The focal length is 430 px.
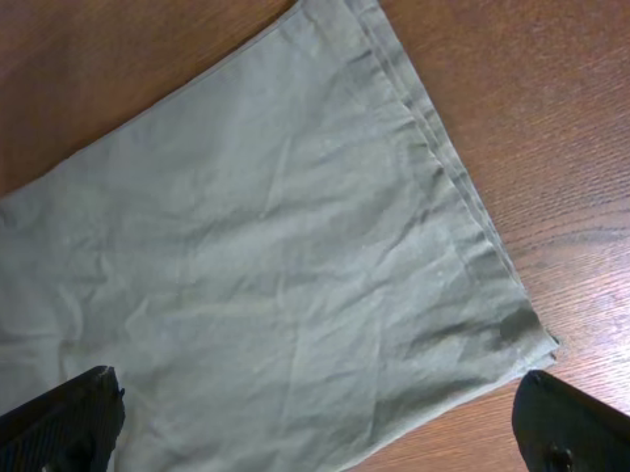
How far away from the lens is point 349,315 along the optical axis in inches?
11.36

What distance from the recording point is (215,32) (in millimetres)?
273

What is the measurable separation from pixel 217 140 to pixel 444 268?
6.72 inches

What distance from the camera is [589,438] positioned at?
0.07m

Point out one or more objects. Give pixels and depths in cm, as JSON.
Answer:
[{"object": "shorts", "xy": [231, 289], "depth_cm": 30.5}]

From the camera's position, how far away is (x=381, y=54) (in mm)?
253

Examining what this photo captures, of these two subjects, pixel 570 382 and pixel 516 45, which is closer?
pixel 516 45

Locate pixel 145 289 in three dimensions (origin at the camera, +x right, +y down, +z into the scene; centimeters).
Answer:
(-12.8, 4.0, 32.2)

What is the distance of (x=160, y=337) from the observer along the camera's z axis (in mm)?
327

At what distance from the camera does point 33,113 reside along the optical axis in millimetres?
315

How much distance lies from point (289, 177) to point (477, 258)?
130 mm

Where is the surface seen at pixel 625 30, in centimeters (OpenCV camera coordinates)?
(16.6, -11.0, 22.3)

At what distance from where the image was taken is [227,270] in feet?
0.99

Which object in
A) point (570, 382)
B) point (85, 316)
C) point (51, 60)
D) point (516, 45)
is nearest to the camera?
point (516, 45)

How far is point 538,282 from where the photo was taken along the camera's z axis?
0.26m

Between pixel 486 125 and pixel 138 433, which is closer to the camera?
pixel 486 125

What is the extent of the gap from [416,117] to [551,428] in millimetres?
206

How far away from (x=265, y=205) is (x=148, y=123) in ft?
0.33
